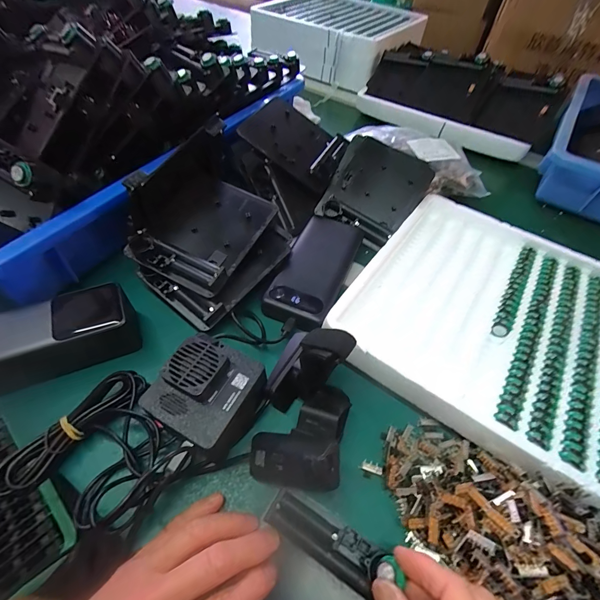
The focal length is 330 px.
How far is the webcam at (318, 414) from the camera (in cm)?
25.7
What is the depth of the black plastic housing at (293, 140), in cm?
44.2
